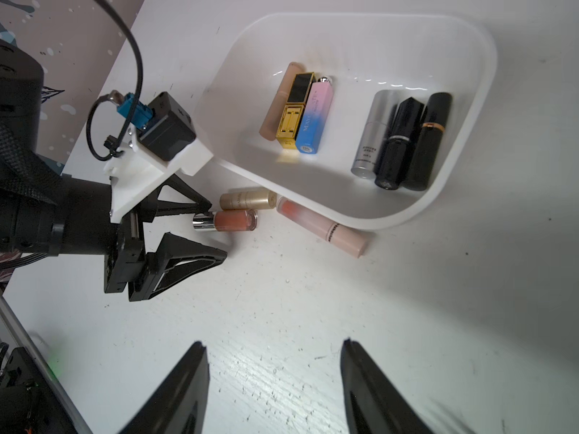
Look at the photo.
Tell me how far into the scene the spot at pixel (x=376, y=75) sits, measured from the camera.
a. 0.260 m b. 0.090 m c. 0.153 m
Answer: a. 0.260 m
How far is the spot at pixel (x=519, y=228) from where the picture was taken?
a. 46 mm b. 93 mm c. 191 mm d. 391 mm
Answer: c. 191 mm
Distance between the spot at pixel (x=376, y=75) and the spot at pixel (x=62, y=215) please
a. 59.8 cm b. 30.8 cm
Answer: b. 30.8 cm
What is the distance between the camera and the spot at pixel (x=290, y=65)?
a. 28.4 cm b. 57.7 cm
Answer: a. 28.4 cm
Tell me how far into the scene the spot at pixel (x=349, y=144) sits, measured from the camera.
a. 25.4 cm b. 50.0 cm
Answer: a. 25.4 cm
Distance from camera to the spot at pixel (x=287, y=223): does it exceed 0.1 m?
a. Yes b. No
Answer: a. Yes
